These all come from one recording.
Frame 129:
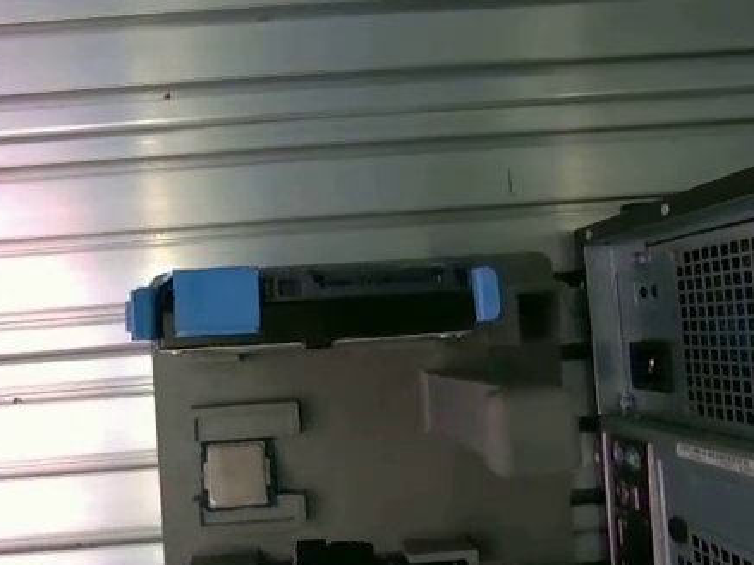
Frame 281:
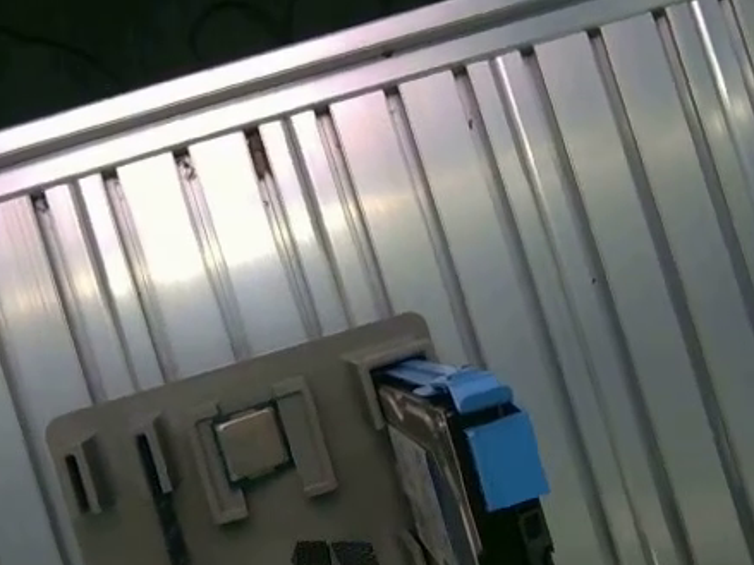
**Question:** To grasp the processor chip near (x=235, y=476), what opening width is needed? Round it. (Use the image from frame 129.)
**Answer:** about 3 cm

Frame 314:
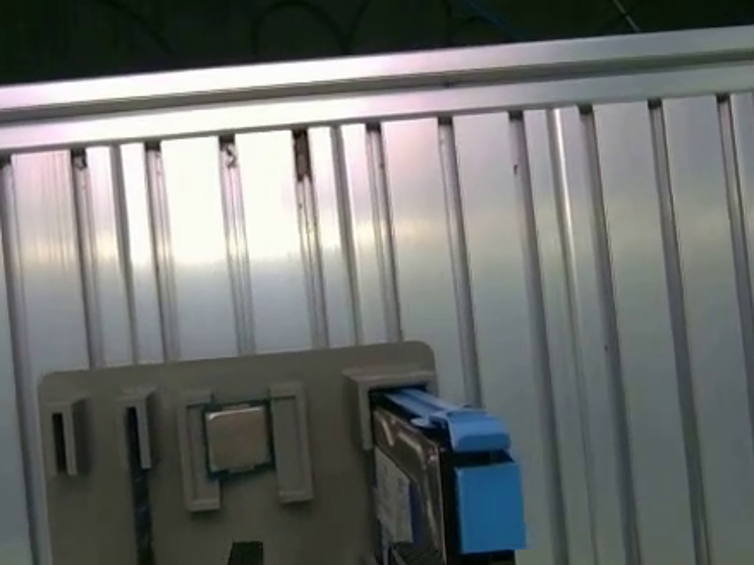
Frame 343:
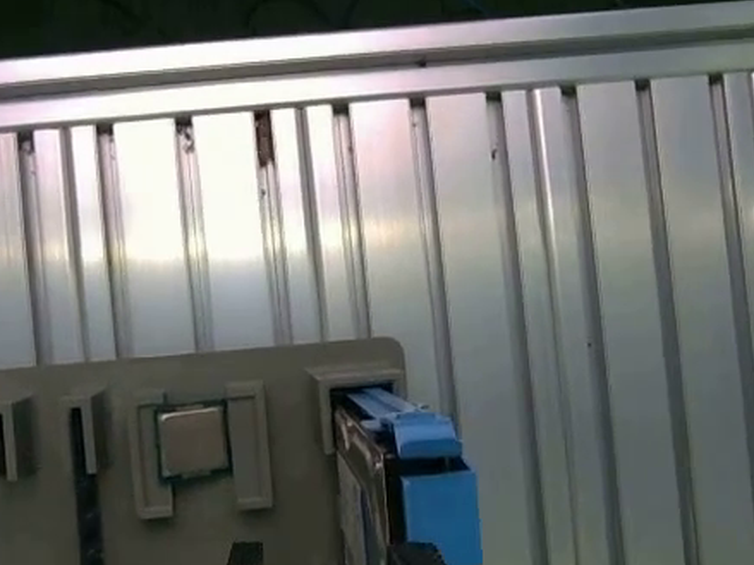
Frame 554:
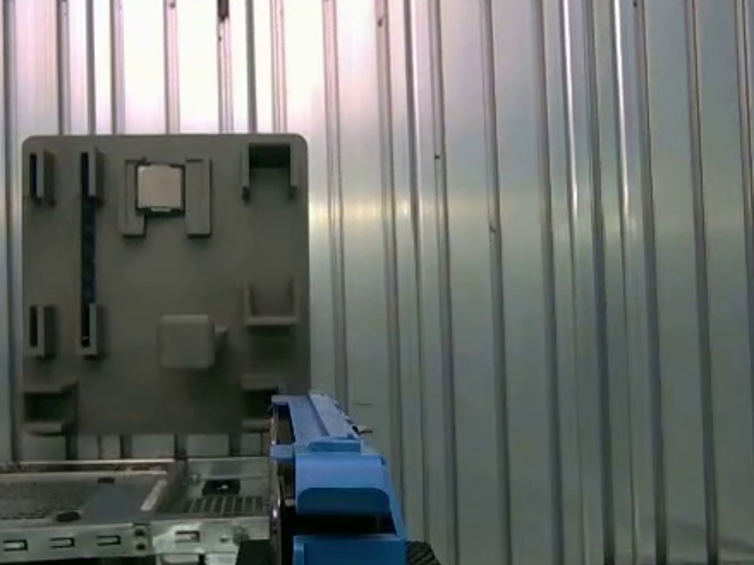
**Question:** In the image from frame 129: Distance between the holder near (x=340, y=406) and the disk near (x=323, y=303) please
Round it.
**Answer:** about 16 cm

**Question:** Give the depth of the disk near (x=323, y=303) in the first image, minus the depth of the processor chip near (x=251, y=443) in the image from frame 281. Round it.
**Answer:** -13 cm

